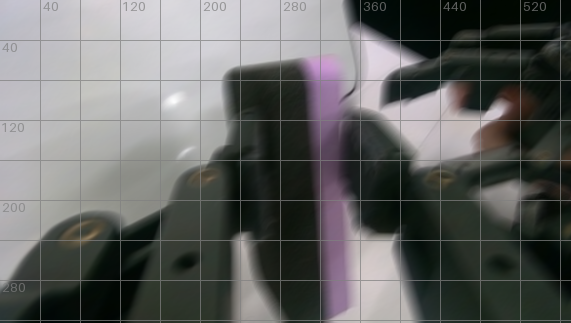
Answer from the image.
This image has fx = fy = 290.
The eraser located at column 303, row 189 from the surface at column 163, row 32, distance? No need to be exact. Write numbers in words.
Five inches
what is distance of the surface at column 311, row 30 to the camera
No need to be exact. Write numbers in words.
Ten inches
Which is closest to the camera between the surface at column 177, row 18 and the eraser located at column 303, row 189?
The eraser located at column 303, row 189
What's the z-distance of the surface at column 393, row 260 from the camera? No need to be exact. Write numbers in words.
Nine inches
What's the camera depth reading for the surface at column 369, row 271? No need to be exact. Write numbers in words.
Eight inches
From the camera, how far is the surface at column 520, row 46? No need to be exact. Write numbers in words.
Seven inches
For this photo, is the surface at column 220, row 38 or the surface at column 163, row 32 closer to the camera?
The surface at column 163, row 32
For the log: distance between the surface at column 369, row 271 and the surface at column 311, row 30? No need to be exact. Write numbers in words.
Eight inches
